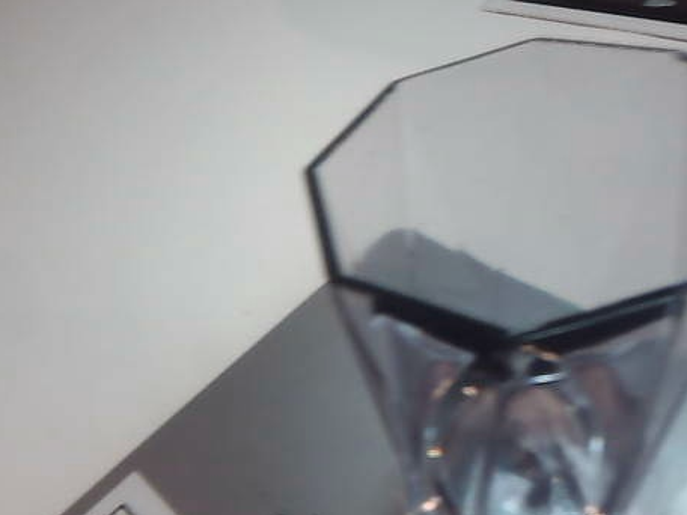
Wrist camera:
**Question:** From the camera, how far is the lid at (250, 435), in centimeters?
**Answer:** 21.7 centimeters

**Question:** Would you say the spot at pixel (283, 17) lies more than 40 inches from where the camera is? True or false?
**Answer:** false

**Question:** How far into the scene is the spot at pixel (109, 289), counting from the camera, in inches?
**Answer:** 12.7 inches

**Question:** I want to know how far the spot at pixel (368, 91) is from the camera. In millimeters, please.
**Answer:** 403 millimeters

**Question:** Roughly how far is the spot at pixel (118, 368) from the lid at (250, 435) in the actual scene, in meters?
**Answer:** 0.092 meters

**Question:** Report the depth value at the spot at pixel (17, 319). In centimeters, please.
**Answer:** 32.2 centimeters

